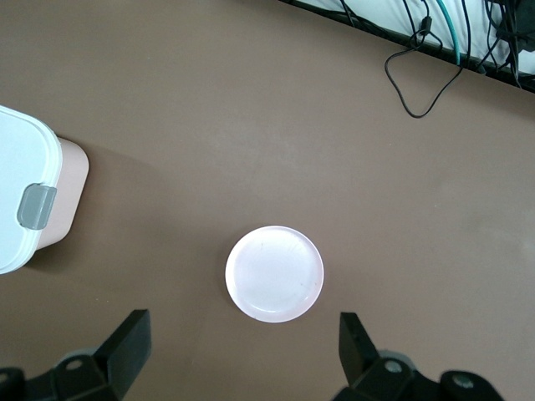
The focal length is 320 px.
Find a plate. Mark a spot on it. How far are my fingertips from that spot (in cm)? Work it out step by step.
Where the fingertips would meet: pixel (248, 319), depth ~ 16.4 cm
Plate: pixel (273, 275), depth ~ 62.6 cm
Ahead = object depth - fingertip depth = 62.6 - 16.4 = 46.2 cm
Right of the fingertips ~ 1.9 cm
Down from the fingertips ~ 8.2 cm
Distance = sqrt(ahead**2 + right**2 + down**2) = sqrt(46.2**2 + 1.9**2 + 8.2**2) = 47.0 cm
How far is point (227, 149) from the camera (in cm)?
61.8
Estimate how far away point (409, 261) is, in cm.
63.6
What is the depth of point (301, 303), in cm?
62.6
